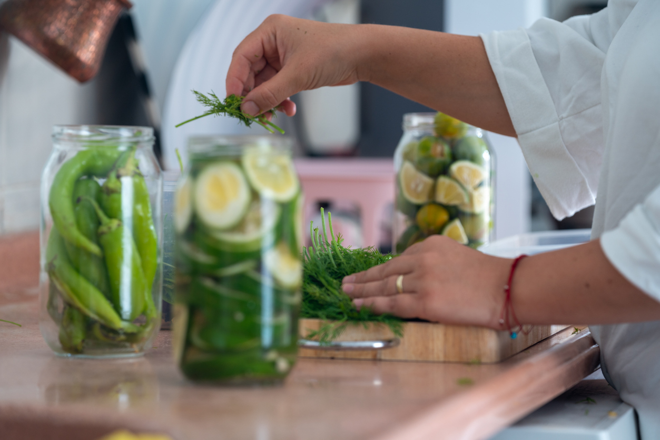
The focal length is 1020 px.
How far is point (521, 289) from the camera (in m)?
0.724
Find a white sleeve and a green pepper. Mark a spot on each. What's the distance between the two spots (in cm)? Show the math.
White sleeve: pixel (556, 103), depth: about 95.4 cm
Green pepper: pixel (139, 212), depth: about 74.3 cm
Offset in the image plane: about 36.5 cm
Depth offset = 95.4 - 74.3 = 21.1 cm
Distance = sqrt(offset in the image plane^2 + depth offset^2) = sqrt(36.5^2 + 21.1^2) = 42.2 cm
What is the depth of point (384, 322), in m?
0.754
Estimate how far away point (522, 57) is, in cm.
96.8
